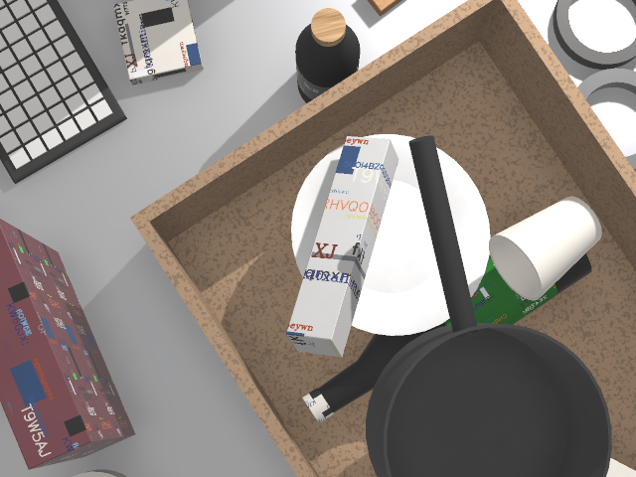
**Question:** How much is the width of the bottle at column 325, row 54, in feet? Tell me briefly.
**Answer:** Approximately 0.2 ft.

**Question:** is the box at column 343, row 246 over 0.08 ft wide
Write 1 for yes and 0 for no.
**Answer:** 1

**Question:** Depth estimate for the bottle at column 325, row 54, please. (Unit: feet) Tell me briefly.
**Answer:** Its depth is about 4.4 ft.

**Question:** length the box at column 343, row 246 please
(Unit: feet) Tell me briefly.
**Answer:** Around 0.7 ft long.

